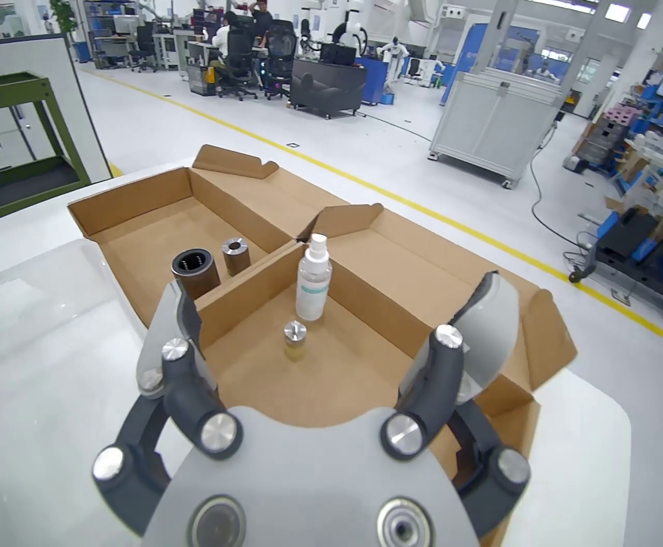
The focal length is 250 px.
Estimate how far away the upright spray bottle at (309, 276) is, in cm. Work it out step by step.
True size ≈ 3.9 cm
Edges: (297, 274), (330, 281)
Size in the image = √((330 - 297)² + (281 - 274)²) = 34 px
Depth = focal length · true size / size in the image = 250 · 3.9 / 34 = 28.7 cm
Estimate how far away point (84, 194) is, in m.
0.52
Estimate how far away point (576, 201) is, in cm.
236.8
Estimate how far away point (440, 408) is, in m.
0.07
